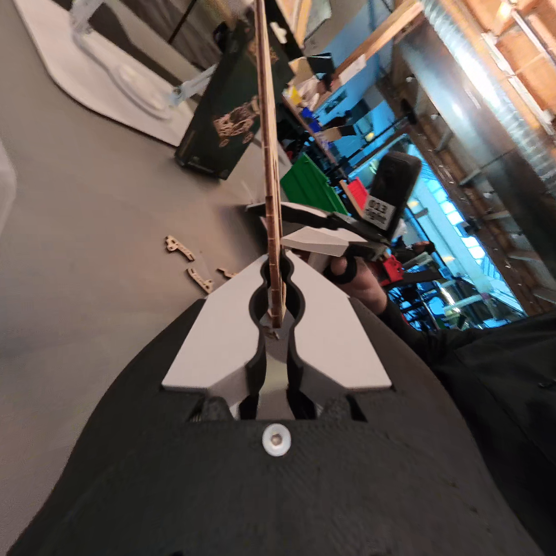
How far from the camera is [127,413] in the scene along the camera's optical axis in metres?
0.06

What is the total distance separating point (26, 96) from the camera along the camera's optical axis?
7.69 inches

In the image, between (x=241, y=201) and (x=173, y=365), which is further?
(x=241, y=201)

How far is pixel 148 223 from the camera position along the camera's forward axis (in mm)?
231

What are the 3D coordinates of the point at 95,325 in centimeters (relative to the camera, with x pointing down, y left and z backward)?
(3.1, 12.0, -15.4)

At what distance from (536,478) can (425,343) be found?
213 mm

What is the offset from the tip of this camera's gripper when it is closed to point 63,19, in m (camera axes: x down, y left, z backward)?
(-0.289, 0.253, -0.123)

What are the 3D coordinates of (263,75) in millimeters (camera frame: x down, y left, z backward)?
(-94, 7, -108)

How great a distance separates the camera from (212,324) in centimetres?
8.3

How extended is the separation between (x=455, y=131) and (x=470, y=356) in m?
4.84

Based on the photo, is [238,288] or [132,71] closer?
[238,288]

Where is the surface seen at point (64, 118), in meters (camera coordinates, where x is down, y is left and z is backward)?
(-0.146, 0.196, -0.214)

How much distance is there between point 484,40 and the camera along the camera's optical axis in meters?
2.89

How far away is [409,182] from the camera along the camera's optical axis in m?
0.24

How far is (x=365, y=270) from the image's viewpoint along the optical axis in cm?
28.4

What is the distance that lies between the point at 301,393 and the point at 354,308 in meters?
0.23

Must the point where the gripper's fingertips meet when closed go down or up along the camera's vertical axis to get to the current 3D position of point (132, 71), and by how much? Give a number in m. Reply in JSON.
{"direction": "up", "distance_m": 0.273}

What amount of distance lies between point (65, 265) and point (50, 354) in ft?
0.20

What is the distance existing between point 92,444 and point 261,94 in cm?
13.9

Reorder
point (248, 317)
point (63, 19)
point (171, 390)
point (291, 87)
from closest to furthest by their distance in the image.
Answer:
1. point (171, 390)
2. point (248, 317)
3. point (63, 19)
4. point (291, 87)

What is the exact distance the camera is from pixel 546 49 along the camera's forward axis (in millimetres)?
2400

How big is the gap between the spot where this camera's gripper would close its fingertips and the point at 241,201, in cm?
30.7

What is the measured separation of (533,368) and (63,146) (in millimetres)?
514

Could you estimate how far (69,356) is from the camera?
0.14 meters

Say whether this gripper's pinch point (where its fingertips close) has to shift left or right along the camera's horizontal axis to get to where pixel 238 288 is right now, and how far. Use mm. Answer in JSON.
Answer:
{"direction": "left", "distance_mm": 17}

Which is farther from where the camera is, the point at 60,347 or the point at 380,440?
the point at 60,347

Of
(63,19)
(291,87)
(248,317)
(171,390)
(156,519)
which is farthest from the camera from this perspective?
(291,87)
